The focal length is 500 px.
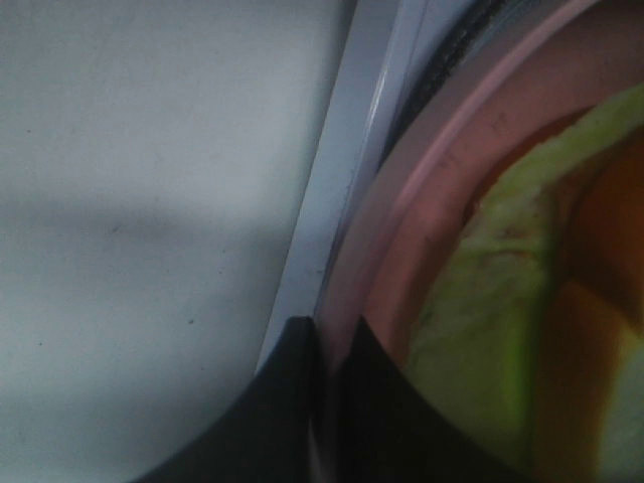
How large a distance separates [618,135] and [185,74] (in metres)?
0.135

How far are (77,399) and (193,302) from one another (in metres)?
0.050

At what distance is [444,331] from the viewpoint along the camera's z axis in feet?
0.459

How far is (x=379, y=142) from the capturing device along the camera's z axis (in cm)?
15.9

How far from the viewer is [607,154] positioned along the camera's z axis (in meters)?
0.136

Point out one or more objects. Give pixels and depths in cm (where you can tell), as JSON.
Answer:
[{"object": "sandwich", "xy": [483, 333], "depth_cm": 14.0}, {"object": "pink plate", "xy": [403, 231]}]

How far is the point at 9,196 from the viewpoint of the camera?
157 millimetres

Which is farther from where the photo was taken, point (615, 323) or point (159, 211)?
point (159, 211)

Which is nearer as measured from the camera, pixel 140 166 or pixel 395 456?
pixel 395 456

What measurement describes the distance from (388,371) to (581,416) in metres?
0.076

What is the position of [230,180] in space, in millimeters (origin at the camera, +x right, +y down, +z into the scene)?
(-34, -15, 187)

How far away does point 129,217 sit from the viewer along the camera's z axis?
0.173 m

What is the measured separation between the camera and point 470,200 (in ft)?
0.442

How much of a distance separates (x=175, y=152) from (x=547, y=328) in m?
0.131

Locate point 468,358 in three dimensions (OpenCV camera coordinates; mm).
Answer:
(41, 38, 140)

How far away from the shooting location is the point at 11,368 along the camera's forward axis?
16.5cm

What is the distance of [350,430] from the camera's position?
86mm

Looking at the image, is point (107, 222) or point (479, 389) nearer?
point (479, 389)
